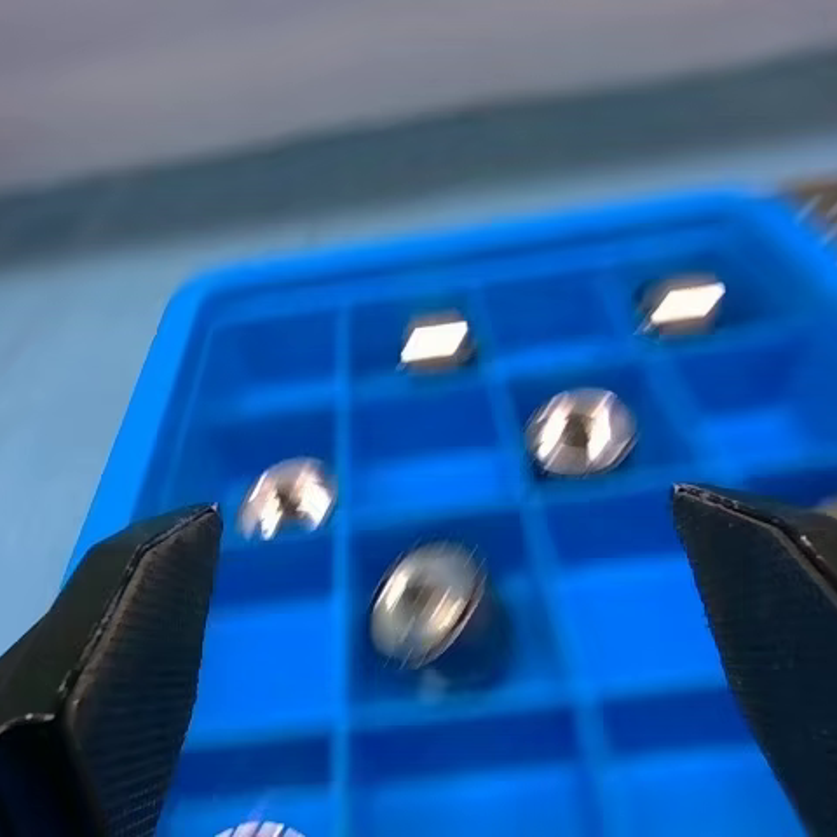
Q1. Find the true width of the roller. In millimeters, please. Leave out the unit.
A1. 38

